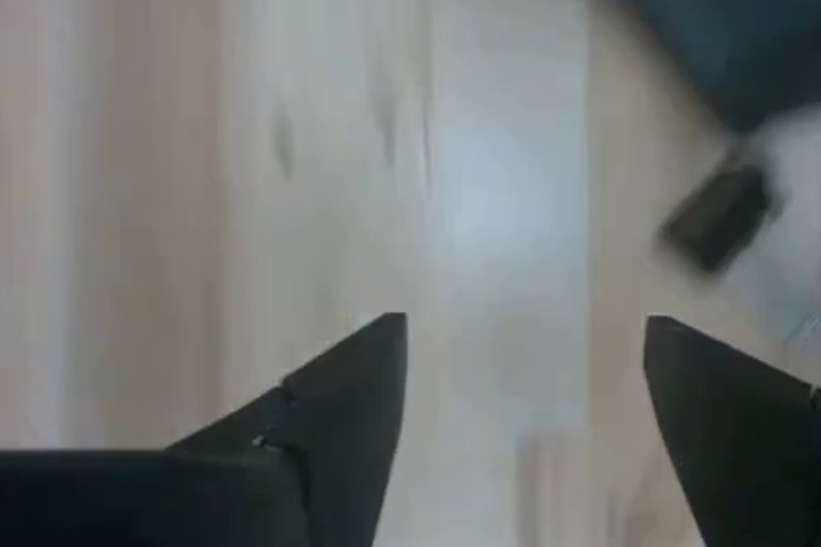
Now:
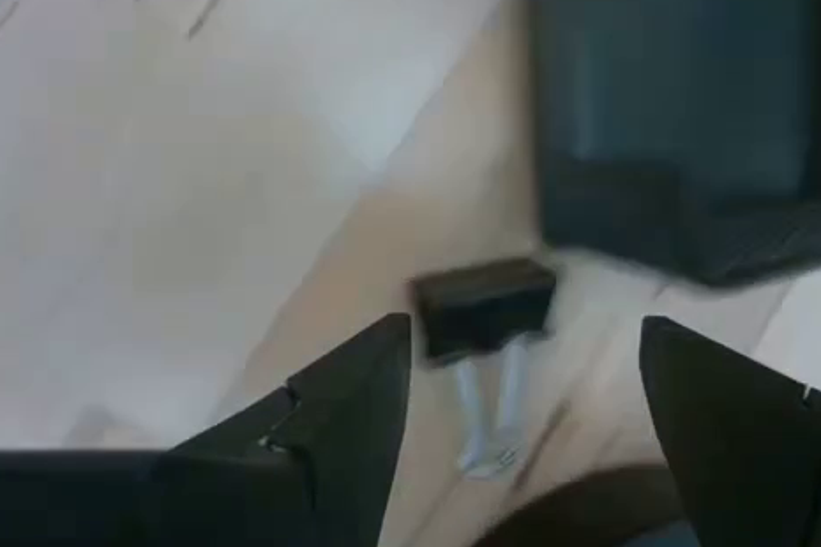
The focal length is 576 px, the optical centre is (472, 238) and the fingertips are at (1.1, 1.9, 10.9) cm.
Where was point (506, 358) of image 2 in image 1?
[769, 236]
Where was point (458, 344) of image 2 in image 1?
[727, 249]
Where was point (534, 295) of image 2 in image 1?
[753, 188]
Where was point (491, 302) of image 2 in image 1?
[731, 205]
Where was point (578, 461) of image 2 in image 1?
out of view
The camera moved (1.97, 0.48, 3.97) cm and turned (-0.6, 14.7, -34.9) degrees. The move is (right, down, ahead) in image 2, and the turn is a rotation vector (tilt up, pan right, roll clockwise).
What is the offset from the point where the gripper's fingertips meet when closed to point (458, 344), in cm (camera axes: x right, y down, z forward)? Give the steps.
Match in image 1: (727, 249)
Lens distortion: small
Corrected for the turn = (727, 249) rotated by (0.6, -14.7, 34.9) degrees = (527, 335)
Disparity in x = 527 - 458 = 69 px
Pixels from centre = 527 - 472 = 55 px
Depth = (focal length * move right - pixels from centre * move ahead) / disparity = (576 * 1.97 - 55 * 3.97) / 69 = (1134.72 - 218.35) / 69 = 916.37 / 69 = 13.3 cm
Right of the camera = (x - centre x) * depth / focal length = (458 - 472) * 13.3 / 576 = -0.3 cm
Down from the camera = (y - centre y) * depth / focal length = (344 - 238) * 13.3 / 576 = 2.4 cm
From the fingertips = (right, down, depth) - fingertips = (-0.3, 2.4, 13.3) - (1.1, 1.9, 10.9) = (-1.4, 0.5, 2.4) cm
Between the fingers? no
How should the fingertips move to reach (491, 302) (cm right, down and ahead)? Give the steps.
Match in image 1: (731, 205)
Lens distortion: small
Corrected for the turn = (731, 205) rotated by (0.6, -14.7, 34.9) degrees = (553, 303)
Disparity in x = 553 - 491 = 62 px
Pixels from centre = 553 - 472 = 81 px
Depth = (focal length * move right - pixels from centre * move ahead) / disparity = (576 * 1.97 - 81 * 3.97) / 62 = (1134.72 - 321.57) / 62 = 813.15 / 62 = 13.1 cm
Right of the camera = (x - centre x) * depth / focal length = (491 - 472) * 13.1 / 576 = 0.4 cm
Down from the camera = (y - centre y) * depth / focal length = (302 - 238) * 13.1 / 576 = 1.5 cm
From the fingertips = (right, down, depth) - fingertips = (0.4, 1.5, 13.1) - (1.1, 1.9, 10.9) = (-0.7, -0.4, 2.2) cm
Between the fingers? no
